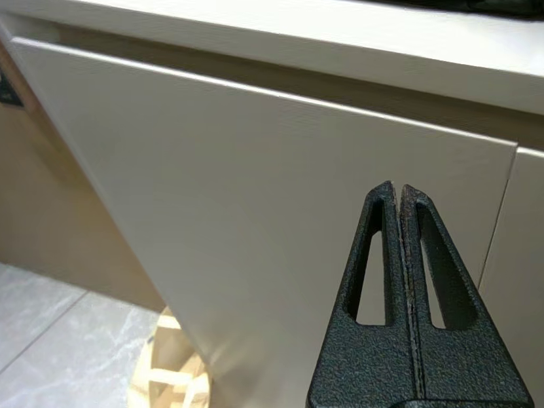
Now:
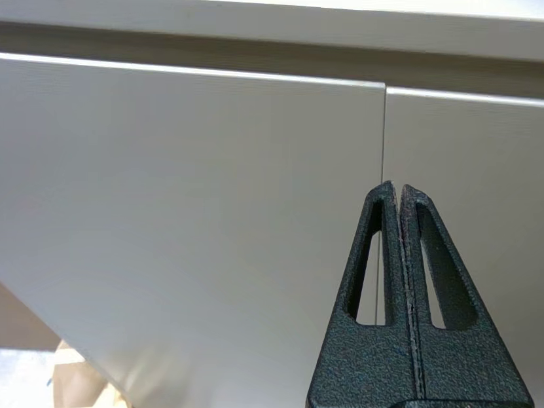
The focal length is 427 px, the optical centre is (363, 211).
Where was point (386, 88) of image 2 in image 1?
[517, 147]
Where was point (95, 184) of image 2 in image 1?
[222, 186]
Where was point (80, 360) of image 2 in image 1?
[177, 327]
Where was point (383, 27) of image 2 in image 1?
[521, 89]
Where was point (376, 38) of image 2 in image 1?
[512, 98]
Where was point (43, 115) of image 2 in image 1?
[193, 123]
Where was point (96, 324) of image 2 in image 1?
[197, 302]
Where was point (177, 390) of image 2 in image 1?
[253, 375]
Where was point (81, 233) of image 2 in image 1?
[202, 224]
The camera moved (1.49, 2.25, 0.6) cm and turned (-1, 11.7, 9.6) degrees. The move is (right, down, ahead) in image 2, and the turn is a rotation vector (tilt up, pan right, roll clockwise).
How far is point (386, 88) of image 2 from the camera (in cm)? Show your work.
In image 1: (517, 147)
Lens distortion: small
Corrected for the turn = (517, 147) rotated by (1, -11.7, -9.6) degrees = (412, 126)
Disparity in y = 126 − 88 = 38 px
Pixels from centre = 126 − 211 = -85 px
Depth = (focal length × move down − pixels from centre × move ahead) ÷ disparity = (427 × 2.25 − (-85) × 0.6) ÷ 38 = (960.75 − (-51)) ÷ 38 = 1011.75 ÷ 38 = 26.6 cm
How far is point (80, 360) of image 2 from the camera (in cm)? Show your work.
In image 1: (177, 327)
Lens distortion: small
Corrected for the turn = (177, 327) rotated by (1, -11.7, -9.6) degrees = (89, 372)
Disparity in y = 372 − 360 = 12 px
Pixels from centre = 372 − 211 = 161 px
Depth = (focal length × move down − pixels from centre × move ahead) ÷ disparity = (427 × 2.25 − 161 × 0.6) ÷ 12 = (960.75 − 96.6) ÷ 12 = 864.15 ÷ 12 = 72.0 cm
